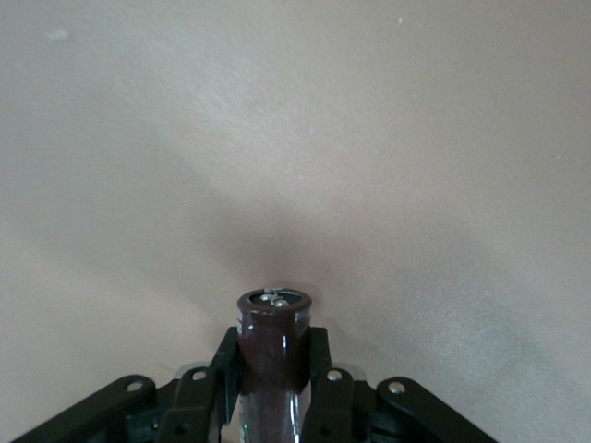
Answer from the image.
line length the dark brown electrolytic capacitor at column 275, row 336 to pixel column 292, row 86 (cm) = 11.6
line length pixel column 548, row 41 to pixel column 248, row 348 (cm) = 19.1
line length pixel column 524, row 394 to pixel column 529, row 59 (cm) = 16.6
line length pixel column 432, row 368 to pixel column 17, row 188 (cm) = 23.5
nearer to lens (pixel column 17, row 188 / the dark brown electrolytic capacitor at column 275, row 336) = dark brown electrolytic capacitor at column 275, row 336
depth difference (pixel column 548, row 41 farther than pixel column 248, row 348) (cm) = 3.1
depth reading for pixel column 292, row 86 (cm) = 17.3
